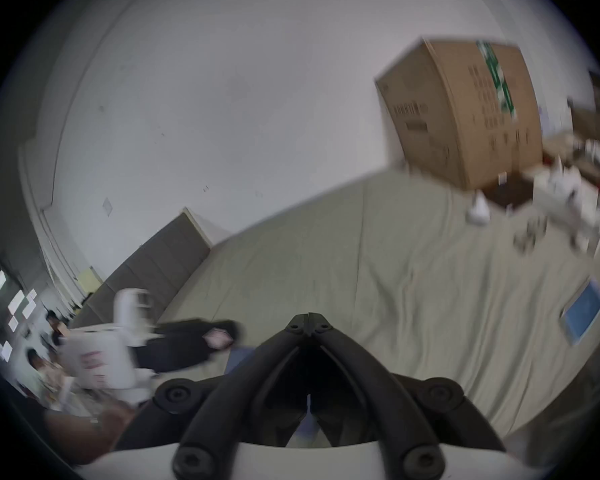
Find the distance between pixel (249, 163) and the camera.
Looking through the camera, pixel (249, 163) is about 1091 mm away.
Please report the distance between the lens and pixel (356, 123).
Along the camera's viewing axis, pixel (356, 123) is 902 mm out.
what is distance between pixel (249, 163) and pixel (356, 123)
The segment joining pixel (249, 163) and pixel (356, 123) has a length of 679 mm.
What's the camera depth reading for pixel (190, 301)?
The z-distance from the camera to pixel (190, 301) is 785 mm.
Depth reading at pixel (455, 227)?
Pixel (455, 227) is at a depth of 385 mm.
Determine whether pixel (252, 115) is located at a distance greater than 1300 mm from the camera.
No
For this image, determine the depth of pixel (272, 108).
From the viewpoint of this photo, pixel (272, 108) is 903 mm away.
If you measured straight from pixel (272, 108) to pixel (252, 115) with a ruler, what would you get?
Going straight from pixel (272, 108) to pixel (252, 115) covers 123 mm.
